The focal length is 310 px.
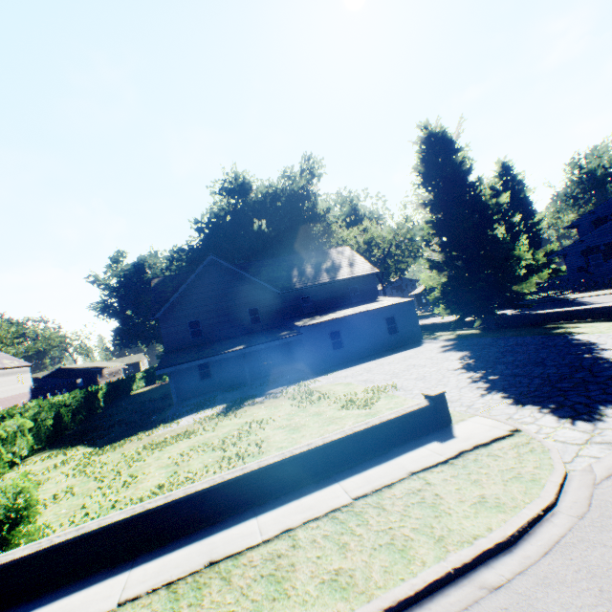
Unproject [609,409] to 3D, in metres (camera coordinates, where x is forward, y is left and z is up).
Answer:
(6.91, -6.86, -2.34)

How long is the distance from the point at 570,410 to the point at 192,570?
28.3 feet

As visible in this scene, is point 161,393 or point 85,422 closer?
point 85,422

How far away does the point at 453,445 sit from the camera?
692 cm

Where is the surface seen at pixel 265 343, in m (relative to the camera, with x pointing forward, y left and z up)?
(21.94, 2.91, -2.71)

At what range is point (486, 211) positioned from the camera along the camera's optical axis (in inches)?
802

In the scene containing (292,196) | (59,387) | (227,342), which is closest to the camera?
(227,342)

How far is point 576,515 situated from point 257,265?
29944 millimetres

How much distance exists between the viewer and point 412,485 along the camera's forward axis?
19.0ft

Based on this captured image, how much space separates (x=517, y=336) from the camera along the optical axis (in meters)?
17.7

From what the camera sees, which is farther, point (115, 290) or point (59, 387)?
point (115, 290)

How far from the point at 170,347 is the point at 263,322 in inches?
307

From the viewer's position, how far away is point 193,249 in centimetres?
4338

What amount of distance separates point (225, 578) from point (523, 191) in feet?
240

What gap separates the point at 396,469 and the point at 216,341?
68.1 feet

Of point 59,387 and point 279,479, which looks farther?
point 59,387

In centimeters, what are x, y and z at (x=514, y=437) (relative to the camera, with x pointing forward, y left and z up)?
(661, -452, -284)

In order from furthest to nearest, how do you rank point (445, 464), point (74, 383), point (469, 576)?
point (74, 383)
point (445, 464)
point (469, 576)

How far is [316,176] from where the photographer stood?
43125mm

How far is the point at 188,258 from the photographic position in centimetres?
3969

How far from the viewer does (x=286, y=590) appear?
4.14 metres

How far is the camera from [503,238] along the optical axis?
20.3 metres

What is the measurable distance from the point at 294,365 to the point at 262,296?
6.77 metres
